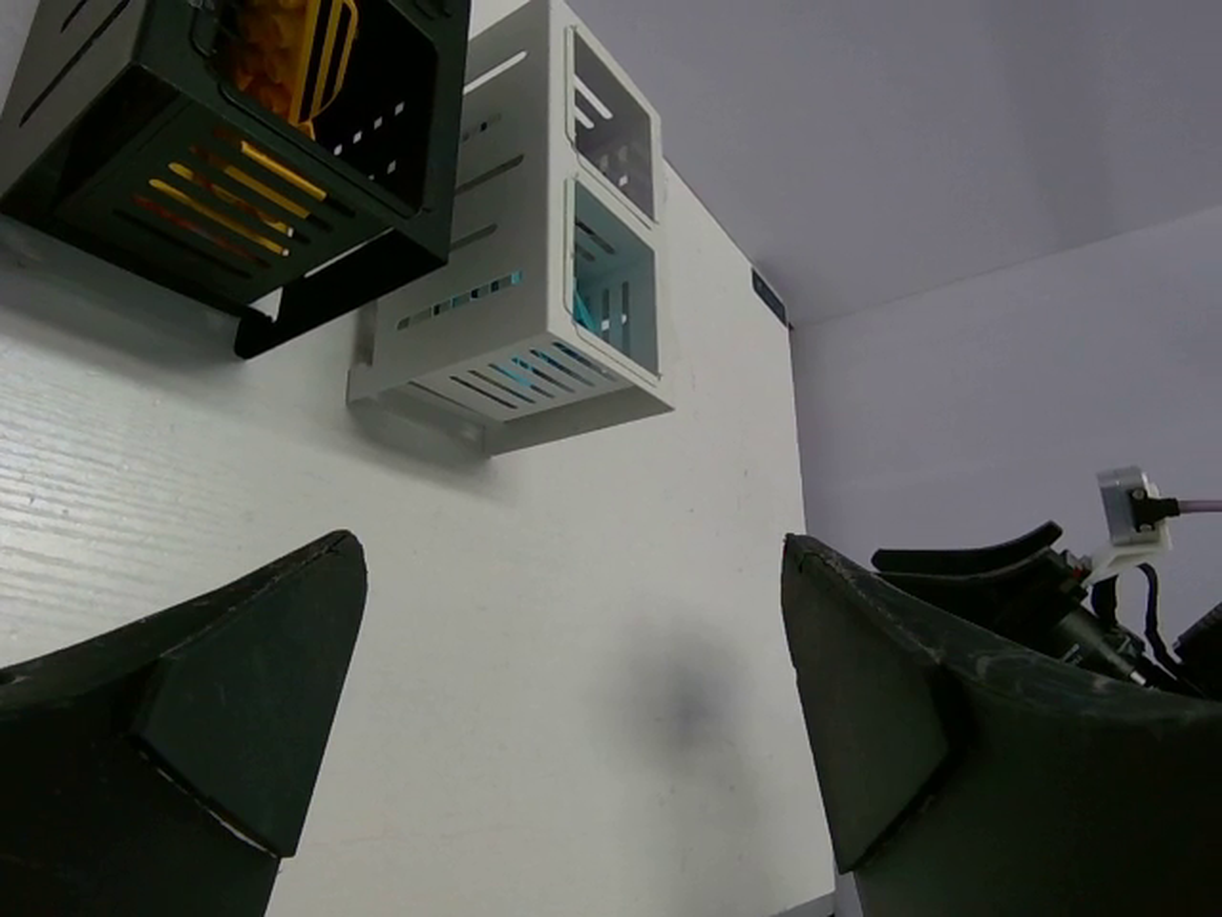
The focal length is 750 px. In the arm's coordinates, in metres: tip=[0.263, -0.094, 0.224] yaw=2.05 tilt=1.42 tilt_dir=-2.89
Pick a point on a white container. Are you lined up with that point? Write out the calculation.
White container: pixel (531, 339)
Where the gripper would land if it went straight down: (72, 647)
Error right in the picture: about 0.091 m
Error up in the picture: about 0.131 m
Picture right, in the arm's axes = (cos(yaw), sin(yaw)) = (cos(2.05), sin(2.05)) = (-0.461, 0.887)
Picture up, in the arm's axes = (-sin(yaw), cos(yaw)) = (-0.887, -0.461)
Move = error right * picture right + error up * picture up = 0.091 * (-0.461, 0.887) + 0.131 * (-0.887, -0.461) = (-0.158, 0.020) m
Goal = tip + move = (0.263, -0.094) + (-0.158, 0.020) = (0.105, -0.074) m
Distance to move = sqrt((-0.158)^2 + 0.020^2) = 0.159 m
Lined up (within 0.02 m)? 0.159 >= 0.02, so no
